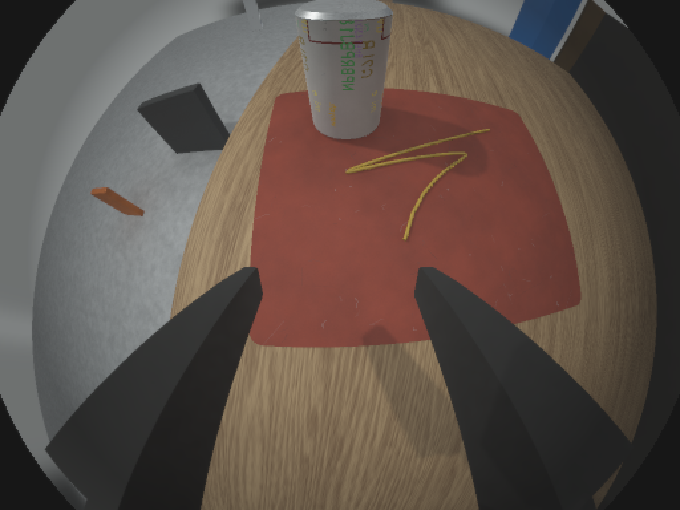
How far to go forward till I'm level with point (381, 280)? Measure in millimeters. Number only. 55
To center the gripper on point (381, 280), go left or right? right
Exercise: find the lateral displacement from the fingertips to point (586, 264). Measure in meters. 0.291 to the right
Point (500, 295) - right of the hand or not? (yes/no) yes
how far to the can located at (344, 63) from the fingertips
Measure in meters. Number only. 0.138
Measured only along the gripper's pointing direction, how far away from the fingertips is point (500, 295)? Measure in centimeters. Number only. 4.1
